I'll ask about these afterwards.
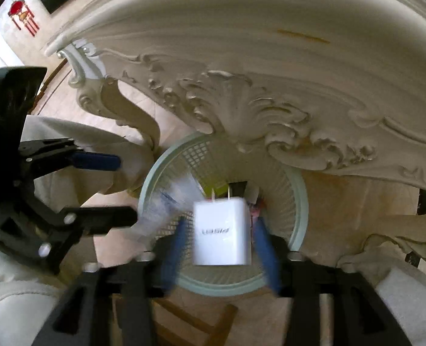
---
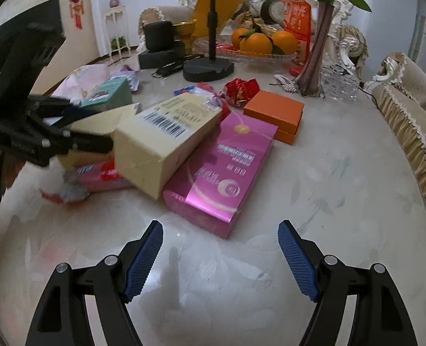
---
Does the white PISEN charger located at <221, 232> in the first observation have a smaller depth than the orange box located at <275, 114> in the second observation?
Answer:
yes
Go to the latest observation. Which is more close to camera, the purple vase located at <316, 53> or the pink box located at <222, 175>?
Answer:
pink box
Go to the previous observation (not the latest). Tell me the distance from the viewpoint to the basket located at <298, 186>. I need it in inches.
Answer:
9.6
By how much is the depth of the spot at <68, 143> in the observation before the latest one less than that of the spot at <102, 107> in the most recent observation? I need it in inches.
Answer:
2.1
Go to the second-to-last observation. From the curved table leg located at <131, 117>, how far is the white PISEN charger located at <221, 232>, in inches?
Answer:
16.6
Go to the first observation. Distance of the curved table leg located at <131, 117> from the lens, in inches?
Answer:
16.9
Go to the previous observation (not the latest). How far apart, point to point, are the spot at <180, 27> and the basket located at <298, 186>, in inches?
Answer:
9.3
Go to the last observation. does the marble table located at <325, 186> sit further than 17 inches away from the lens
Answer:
no
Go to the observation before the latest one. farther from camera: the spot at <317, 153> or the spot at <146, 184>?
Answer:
spot at <146, 184>
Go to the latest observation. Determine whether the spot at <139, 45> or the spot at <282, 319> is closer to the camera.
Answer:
spot at <282, 319>
